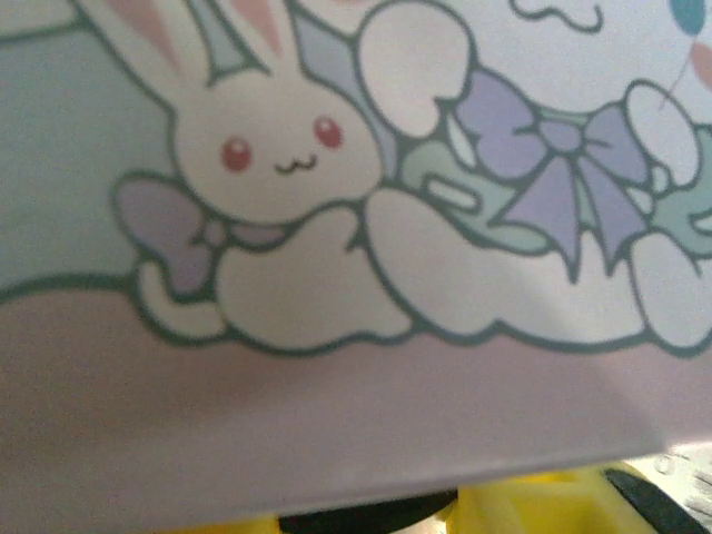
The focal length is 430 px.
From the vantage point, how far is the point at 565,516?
0.196ft

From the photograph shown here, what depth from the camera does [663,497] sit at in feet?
0.184

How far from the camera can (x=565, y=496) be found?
5.9cm

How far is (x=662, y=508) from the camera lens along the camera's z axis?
0.055 m

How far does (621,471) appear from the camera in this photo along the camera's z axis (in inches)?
2.47

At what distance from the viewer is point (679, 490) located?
0.139 metres

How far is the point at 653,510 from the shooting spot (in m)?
0.055
